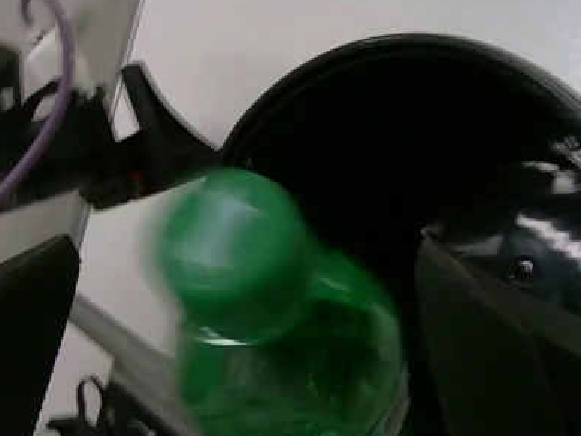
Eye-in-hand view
Which is further into the scene, point (372, 20) or point (81, 157)? Use a full sentence. Ranking point (372, 20) and point (81, 157) by depth, the farther comes out as point (372, 20).
How far apart, point to point, are point (260, 91) and point (372, 20)? Use a full sentence. A string stretched from point (260, 91) to point (372, 20) would measure 0.154 m.
What distance separates point (64, 287) from the camera? Use a full sentence. Measured from the camera, point (64, 287) is 0.141 m away.
